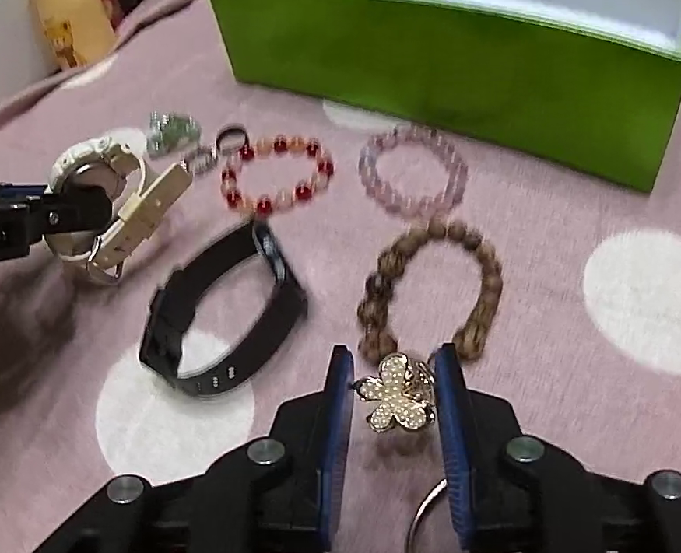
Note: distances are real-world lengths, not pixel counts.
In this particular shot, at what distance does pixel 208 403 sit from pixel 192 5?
460 millimetres

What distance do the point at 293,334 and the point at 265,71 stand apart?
0.615 ft

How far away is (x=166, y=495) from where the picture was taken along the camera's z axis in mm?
74

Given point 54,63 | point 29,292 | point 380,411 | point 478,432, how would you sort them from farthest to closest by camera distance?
point 54,63, point 29,292, point 380,411, point 478,432

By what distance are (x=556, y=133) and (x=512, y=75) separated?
0.035m

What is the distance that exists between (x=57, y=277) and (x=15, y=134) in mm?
234

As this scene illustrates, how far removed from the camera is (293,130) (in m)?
0.264

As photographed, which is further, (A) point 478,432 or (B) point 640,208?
(B) point 640,208

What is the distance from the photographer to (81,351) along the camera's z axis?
19.6 centimetres

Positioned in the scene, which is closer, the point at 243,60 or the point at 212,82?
the point at 243,60

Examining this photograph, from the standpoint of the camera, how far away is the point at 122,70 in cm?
37.8

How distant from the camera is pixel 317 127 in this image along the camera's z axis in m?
0.261

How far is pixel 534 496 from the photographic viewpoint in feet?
0.214

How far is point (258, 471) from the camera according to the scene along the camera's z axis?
0.246 feet

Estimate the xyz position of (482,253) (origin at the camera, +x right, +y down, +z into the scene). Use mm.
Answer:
(56, -9, 183)

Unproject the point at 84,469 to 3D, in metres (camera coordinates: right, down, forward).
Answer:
(-0.103, 0.078, 0.160)

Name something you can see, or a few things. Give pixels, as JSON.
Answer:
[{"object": "flower bangle", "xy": [397, 394]}]

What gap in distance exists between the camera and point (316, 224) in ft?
0.707
